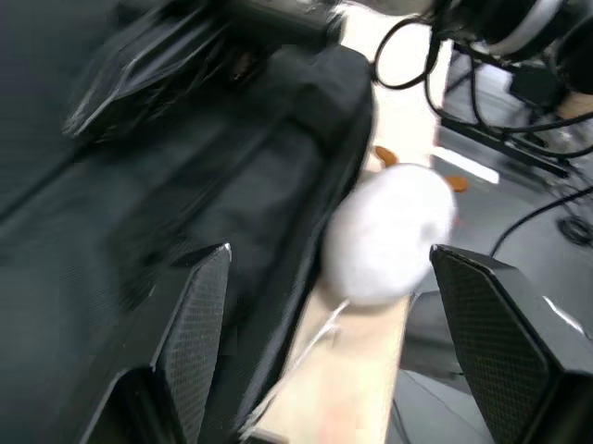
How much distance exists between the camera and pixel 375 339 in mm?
167

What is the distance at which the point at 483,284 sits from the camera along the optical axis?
7.5 centimetres

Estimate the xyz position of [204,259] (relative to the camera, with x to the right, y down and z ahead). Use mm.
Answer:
(-21, 9, 82)

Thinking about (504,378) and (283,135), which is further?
(283,135)

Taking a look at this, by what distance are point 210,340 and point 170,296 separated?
0.02 meters

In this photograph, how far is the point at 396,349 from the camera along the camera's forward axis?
167mm

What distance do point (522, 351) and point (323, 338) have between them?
4.28 inches

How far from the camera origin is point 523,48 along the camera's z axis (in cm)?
22.4

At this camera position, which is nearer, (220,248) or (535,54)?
(220,248)

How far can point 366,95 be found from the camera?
25.3 centimetres

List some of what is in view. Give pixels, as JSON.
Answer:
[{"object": "white fluffy plush toy", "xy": [389, 230]}]

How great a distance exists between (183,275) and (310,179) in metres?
0.13

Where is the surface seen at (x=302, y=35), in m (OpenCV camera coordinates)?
(0.003, -0.078, 0.152)

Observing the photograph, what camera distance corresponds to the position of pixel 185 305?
0.07m

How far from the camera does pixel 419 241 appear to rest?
190mm

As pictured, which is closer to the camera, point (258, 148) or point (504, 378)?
point (504, 378)

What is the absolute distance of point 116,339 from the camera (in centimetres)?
6.1

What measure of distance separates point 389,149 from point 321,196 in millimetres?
83
